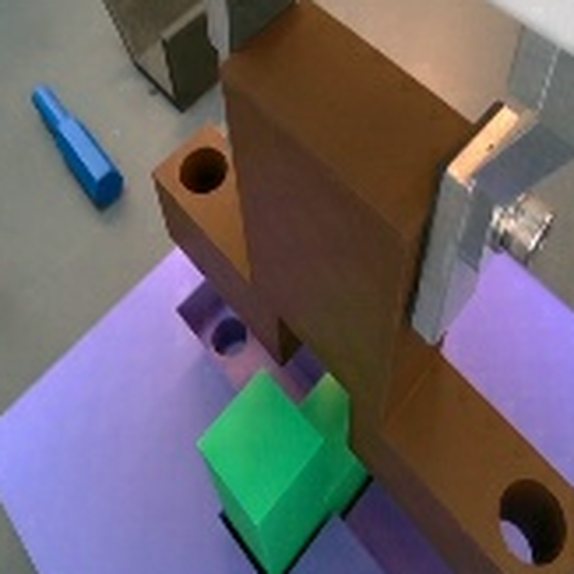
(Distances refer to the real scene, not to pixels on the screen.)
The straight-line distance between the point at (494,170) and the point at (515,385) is 15.9 cm.
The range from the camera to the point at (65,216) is 37.9 cm.
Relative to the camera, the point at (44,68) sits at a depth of 45.2 cm.
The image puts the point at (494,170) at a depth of 10.4 cm.
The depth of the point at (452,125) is 13.1 cm.
